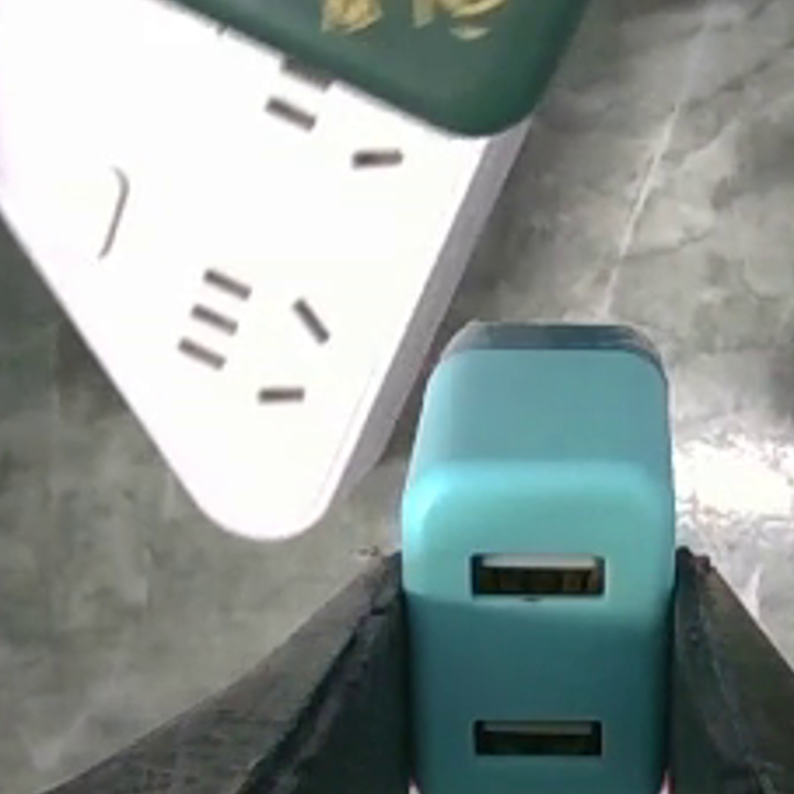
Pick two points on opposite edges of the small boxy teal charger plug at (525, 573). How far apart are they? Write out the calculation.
Actual span ≈ 2.5 cm
Edge pixels: (403, 573), (673, 573)
Apparent span = 673 - 403 = 270 px
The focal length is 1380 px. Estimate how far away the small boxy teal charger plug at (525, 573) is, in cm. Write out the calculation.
Distance from the camera = focal length * actual span / apparent span = 1380 * 2.5 / 270 = 12.8 cm
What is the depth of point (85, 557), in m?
0.283
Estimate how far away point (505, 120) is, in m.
0.150
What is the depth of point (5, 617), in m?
0.296
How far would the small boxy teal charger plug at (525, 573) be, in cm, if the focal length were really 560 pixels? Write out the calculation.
Distance from the camera = focal length * actual span / apparent span = 560 * 2.5 / 270 = 5.2 cm
